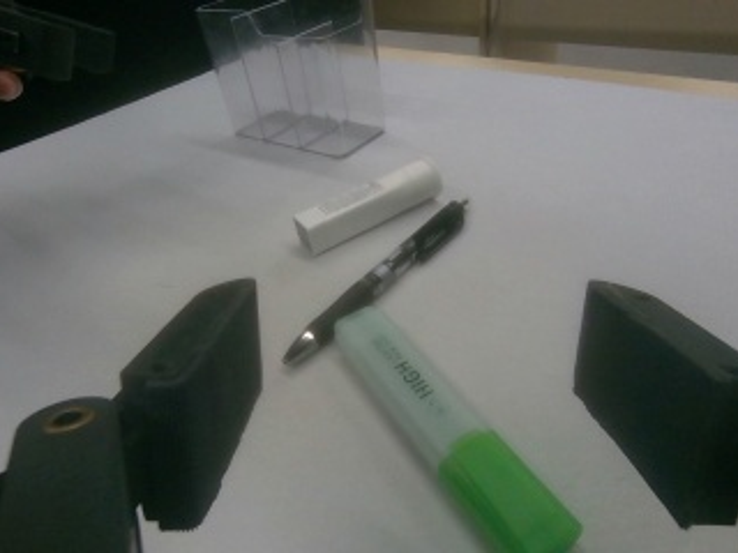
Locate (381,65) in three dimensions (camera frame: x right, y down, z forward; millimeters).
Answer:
(14, -226, 535)

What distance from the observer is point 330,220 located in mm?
276

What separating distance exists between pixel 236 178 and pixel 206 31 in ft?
0.400

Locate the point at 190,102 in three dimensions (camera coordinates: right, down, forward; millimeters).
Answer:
(-184, -179, 516)

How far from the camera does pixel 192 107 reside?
50.2 cm

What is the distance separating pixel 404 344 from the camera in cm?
20.2

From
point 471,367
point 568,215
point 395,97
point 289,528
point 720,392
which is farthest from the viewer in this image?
point 395,97

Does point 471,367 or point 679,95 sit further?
point 679,95

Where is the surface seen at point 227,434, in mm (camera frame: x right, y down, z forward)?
(-23, 25, 80)

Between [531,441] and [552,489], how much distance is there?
0.018 m

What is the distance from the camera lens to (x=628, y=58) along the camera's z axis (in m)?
1.446

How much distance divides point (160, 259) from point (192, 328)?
0.241m

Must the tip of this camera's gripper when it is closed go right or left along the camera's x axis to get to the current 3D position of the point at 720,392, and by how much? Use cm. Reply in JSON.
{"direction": "right", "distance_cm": 3.5}

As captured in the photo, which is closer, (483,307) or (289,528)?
(289,528)

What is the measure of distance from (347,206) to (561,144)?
172 millimetres

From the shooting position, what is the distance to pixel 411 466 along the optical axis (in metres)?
0.177

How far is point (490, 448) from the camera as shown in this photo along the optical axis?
161 mm

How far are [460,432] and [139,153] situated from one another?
1.246ft

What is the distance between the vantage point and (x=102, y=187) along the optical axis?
385 millimetres

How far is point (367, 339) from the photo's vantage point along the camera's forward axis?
0.210 m

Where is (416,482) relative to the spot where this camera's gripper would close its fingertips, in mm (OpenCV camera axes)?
(7, 65, 60)

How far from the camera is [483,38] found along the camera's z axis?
63.80 inches

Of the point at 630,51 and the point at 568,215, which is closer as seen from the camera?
the point at 568,215

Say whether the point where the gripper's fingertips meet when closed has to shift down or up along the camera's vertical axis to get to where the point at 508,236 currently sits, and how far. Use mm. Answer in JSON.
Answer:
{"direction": "up", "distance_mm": 29}

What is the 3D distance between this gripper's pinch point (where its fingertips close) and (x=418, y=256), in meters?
0.153

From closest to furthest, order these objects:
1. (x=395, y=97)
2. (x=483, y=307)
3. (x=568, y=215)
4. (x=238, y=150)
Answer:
(x=483, y=307)
(x=568, y=215)
(x=238, y=150)
(x=395, y=97)

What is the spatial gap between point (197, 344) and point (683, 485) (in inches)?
2.84
